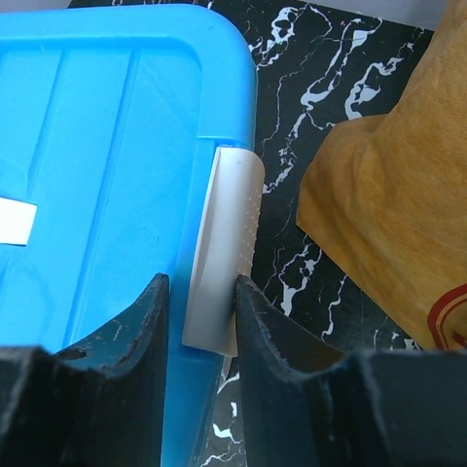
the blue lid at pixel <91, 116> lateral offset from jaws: 54 mm left
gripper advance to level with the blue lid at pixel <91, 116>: 81 mm
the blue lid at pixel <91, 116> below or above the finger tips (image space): above
